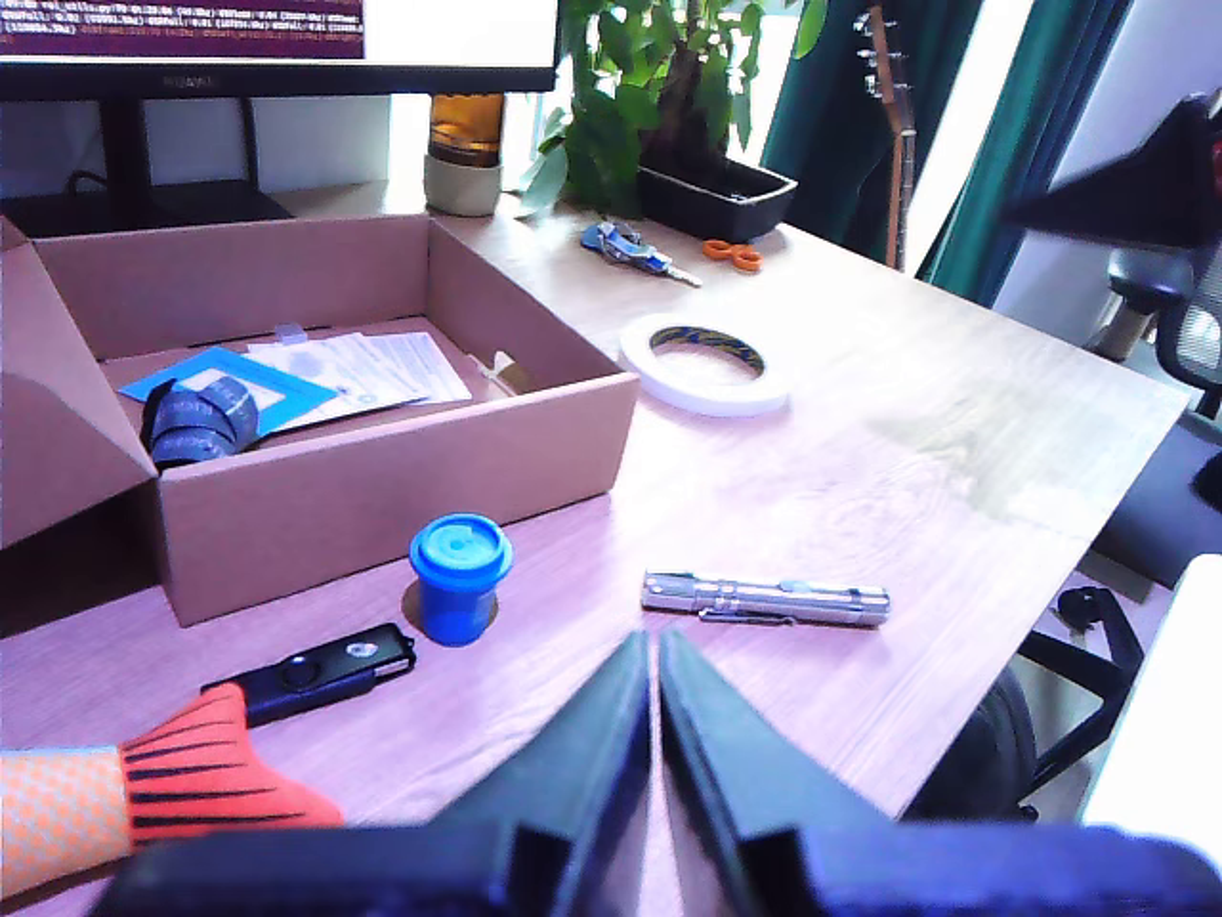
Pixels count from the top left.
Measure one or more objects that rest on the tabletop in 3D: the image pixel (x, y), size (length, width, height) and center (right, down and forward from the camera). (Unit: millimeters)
- blue plastic container: [459, 560], [35, 30, 42], [-59, 51, 330] mm

